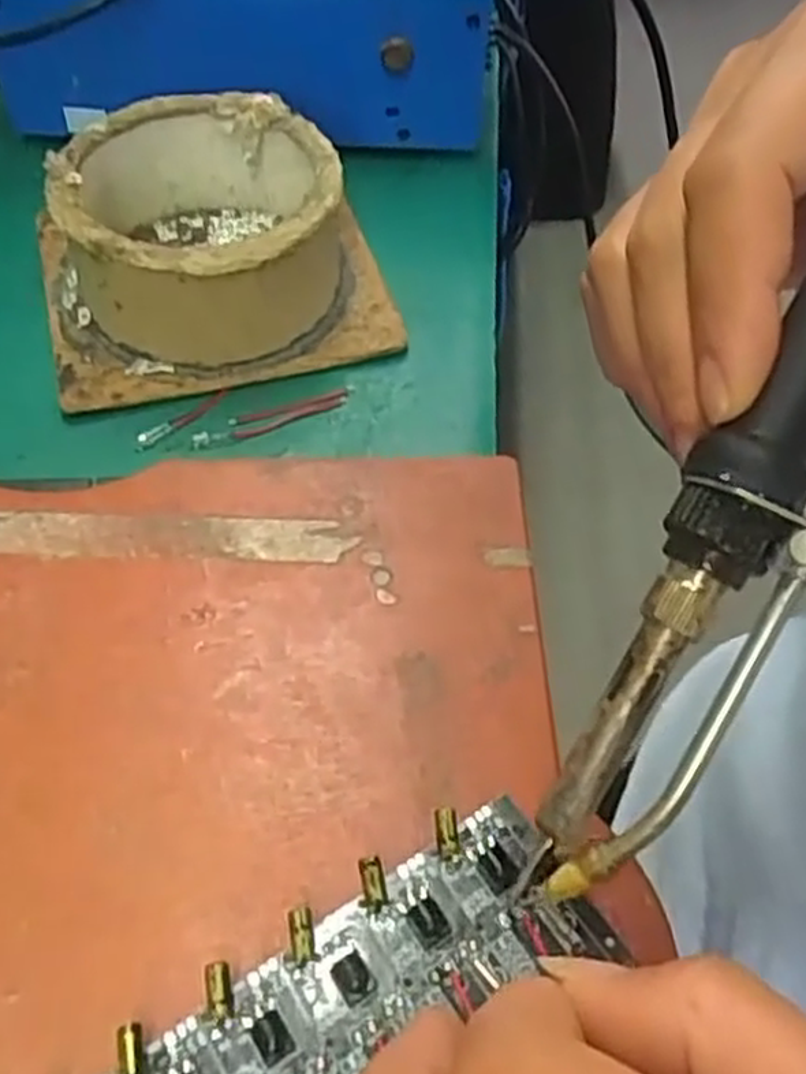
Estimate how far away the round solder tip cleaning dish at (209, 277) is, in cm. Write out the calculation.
Edges: (44, 207), (345, 207)
True size ≈ 9.7 cm
Apparent size = 345 - 44 = 301 px
Focal length ≈ 980 px
Distance from the camera = focal length × true size / apparent size = 980 × 9.7 / 301 = 31.6 cm
